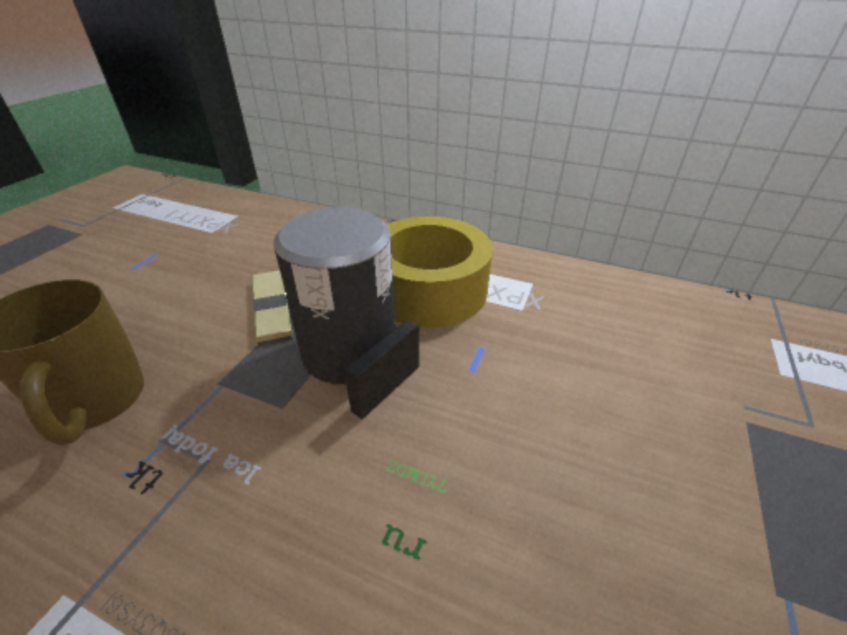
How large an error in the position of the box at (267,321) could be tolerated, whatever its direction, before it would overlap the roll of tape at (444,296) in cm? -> 7.4 centimeters
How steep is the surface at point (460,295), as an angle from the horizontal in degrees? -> 90 deg
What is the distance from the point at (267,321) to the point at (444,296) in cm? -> 14.8 centimeters
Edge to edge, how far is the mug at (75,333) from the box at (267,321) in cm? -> 8.1 centimeters
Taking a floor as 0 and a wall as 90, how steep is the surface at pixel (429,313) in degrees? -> 90 deg
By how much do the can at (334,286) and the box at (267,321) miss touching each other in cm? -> 1.4 centimeters
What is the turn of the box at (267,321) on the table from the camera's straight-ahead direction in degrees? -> 18 deg
